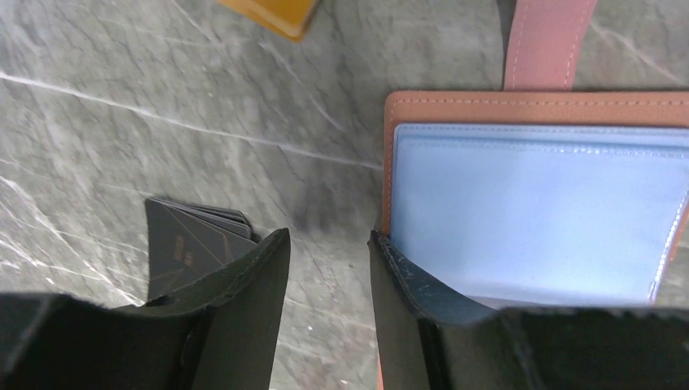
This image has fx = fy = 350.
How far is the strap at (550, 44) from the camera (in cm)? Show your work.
Actual size ≈ 2.2 cm
Edges: (510, 39), (580, 49)
Size in the image = √((580 - 510)² + (49 - 39)²) = 71 px
Depth = focal length · actual size / size in the image = 350 · 2.2 / 71 = 10.8 cm
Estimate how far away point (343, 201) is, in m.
0.150
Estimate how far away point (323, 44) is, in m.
0.131
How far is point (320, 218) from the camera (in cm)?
15.6
